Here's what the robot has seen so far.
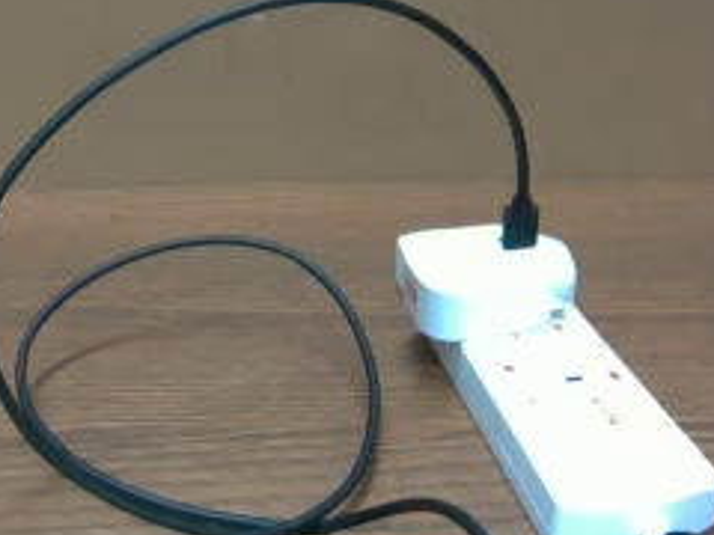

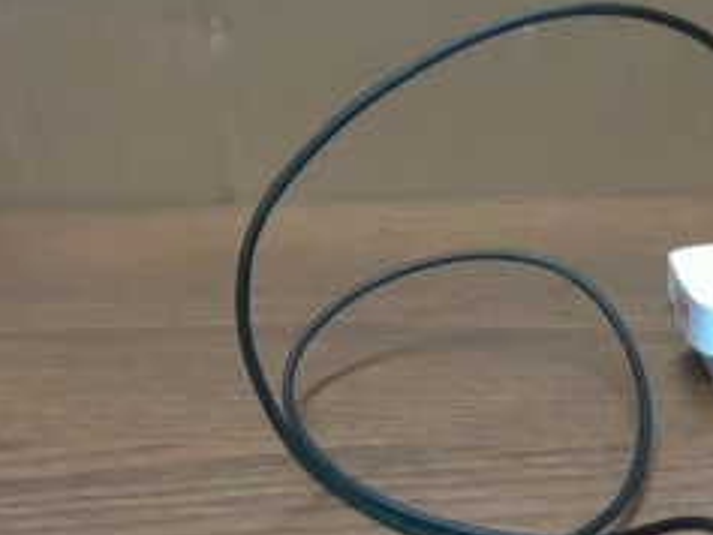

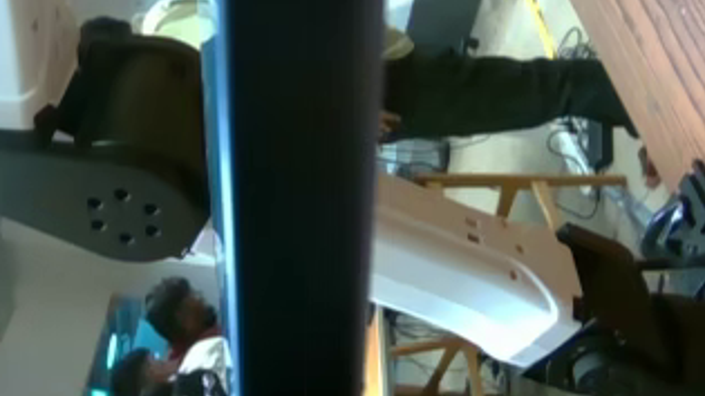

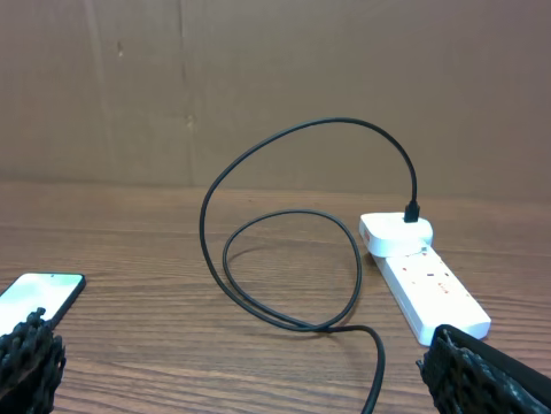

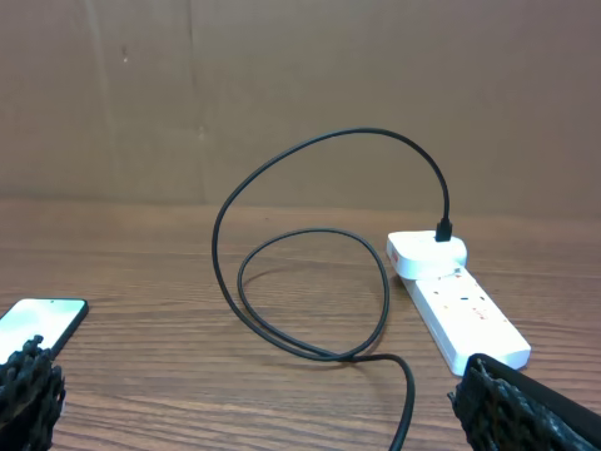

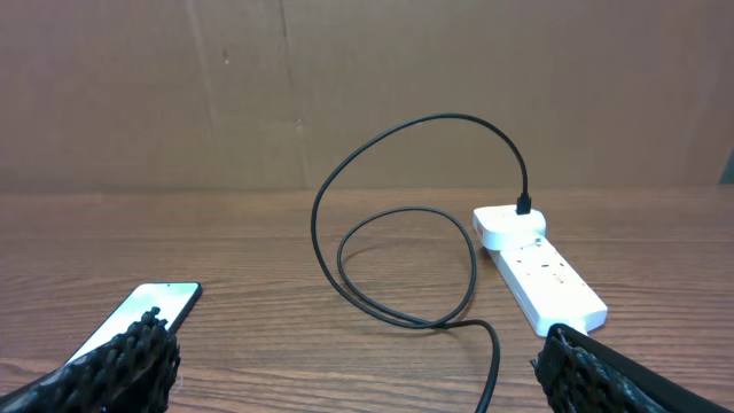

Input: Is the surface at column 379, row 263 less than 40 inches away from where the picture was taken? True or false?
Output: True
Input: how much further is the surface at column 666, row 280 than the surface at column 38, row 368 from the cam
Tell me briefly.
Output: 2.1 inches, approximately.
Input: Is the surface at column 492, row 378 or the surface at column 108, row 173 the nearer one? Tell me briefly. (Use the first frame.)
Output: That's the surface at column 492, row 378.
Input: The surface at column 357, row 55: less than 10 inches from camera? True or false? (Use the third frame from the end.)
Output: False
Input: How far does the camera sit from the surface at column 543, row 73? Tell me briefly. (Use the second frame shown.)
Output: It's about 23.0 inches away.
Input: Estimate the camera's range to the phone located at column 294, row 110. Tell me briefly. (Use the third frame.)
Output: Somewhere near 1.8 inches.
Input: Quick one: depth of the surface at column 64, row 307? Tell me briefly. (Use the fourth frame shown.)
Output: Maybe 13.9 inches.
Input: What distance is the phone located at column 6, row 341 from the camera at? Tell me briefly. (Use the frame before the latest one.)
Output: It's about 13.3 inches away.
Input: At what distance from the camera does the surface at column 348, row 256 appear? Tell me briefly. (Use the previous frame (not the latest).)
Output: Estimated at 19.8 inches.
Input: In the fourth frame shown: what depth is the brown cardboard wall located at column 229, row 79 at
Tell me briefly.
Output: Its depth is about 22.1 inches.
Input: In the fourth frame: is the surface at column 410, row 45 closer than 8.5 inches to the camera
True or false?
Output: False
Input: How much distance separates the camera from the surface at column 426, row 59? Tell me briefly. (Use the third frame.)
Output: Roughly 64.9 inches.
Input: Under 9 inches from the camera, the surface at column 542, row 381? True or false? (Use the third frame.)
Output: False
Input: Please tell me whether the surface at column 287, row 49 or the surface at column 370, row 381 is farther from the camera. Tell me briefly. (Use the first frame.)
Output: The surface at column 287, row 49 lies farther out.
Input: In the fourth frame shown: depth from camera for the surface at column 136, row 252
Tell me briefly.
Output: I'd say 17.8 inches.
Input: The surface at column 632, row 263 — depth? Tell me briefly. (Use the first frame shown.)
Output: 21.6 inches from the camera.
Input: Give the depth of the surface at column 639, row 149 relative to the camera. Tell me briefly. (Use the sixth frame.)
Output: Roughly 22.0 inches.
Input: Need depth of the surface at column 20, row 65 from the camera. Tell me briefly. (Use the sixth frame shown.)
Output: Looks like 24.3 inches.
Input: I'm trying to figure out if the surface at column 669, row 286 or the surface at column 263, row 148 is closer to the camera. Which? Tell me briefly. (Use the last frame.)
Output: The surface at column 669, row 286 is closer.
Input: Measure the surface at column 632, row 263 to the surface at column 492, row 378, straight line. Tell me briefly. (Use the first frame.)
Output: About 7.0 inches apart.
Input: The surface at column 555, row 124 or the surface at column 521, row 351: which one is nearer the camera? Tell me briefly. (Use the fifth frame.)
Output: It looks like the surface at column 521, row 351 is nearer.
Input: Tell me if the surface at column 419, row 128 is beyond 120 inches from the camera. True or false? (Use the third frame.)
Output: False
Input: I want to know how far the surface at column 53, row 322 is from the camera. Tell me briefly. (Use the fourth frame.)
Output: 13.2 inches, roughly.
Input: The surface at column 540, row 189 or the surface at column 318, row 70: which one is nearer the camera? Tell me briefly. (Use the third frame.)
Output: Going with the surface at column 318, row 70.
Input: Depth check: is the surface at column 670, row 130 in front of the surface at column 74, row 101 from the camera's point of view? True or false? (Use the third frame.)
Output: False
